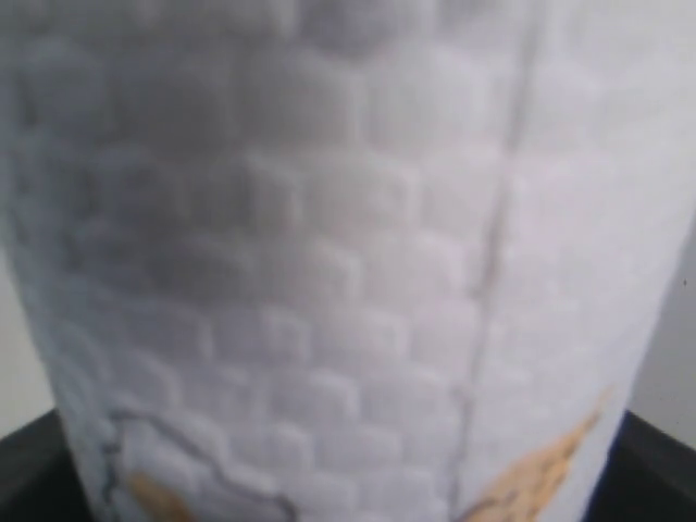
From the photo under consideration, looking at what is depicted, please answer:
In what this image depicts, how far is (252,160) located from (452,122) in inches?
0.65

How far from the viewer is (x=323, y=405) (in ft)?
0.170

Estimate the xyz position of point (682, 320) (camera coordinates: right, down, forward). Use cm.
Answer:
(24.3, 5.9, 39.2)

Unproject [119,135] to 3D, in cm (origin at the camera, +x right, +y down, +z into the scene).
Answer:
(-1.9, -0.8, 4.4)

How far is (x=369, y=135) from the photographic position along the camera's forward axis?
4.3 cm

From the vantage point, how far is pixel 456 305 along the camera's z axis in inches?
1.94

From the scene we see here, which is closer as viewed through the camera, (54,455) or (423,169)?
(423,169)

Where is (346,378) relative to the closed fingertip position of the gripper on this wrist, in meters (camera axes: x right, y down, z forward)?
(0.001, -0.019, -0.069)

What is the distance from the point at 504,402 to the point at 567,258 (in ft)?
0.054

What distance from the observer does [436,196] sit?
45 mm

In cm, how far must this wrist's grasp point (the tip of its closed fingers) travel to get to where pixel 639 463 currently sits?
6.3

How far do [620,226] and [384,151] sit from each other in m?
0.025

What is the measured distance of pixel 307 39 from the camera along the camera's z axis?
41 millimetres

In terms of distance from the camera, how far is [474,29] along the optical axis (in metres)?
0.041

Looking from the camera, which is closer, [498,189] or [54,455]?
[498,189]

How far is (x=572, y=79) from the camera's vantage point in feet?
0.142

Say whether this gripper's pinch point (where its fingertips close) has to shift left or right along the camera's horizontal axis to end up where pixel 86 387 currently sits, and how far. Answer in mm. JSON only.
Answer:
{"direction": "left", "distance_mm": 27}

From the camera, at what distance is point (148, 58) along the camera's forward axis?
0.042 metres

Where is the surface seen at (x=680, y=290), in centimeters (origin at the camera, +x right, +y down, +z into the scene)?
(24.0, 3.8, 38.9)

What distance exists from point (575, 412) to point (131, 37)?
5.8 centimetres

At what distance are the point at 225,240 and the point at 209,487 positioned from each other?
0.028 metres

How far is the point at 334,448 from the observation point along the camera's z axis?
0.175ft

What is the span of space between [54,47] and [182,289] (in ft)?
0.073
